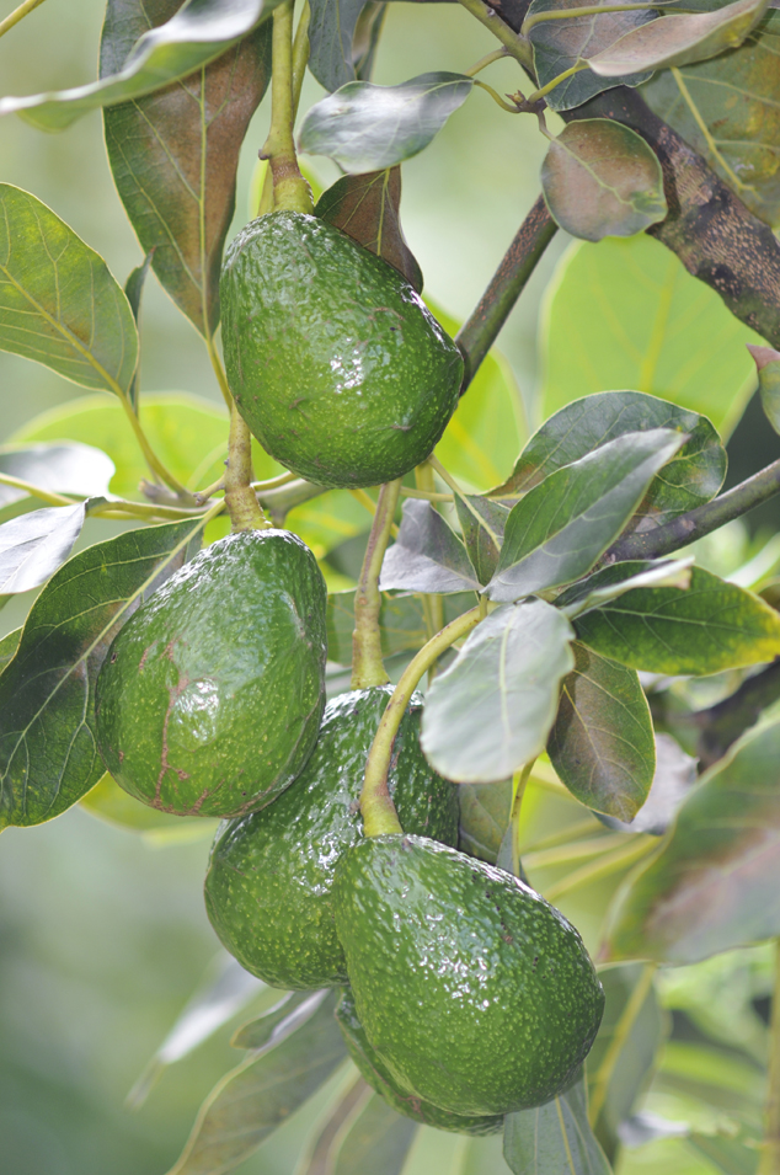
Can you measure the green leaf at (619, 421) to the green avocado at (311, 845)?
The distance is about 17.5 cm.

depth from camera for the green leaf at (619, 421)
48.6 cm.

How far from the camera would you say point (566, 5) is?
46.8 cm, roughly.

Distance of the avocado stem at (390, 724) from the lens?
It's roughly 45.0 cm from the lens.

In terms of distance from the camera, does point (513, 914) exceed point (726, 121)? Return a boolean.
false

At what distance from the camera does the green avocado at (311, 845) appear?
Roughly 46.9 cm from the viewpoint.

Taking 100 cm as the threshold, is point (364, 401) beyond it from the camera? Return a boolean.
false

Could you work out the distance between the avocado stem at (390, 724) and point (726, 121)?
It's about 24.9 cm.

